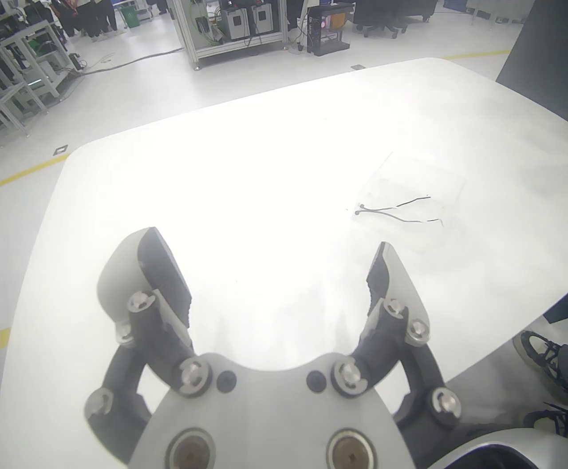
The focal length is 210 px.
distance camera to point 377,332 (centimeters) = 7.4
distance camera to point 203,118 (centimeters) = 44.9
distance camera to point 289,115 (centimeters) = 42.8
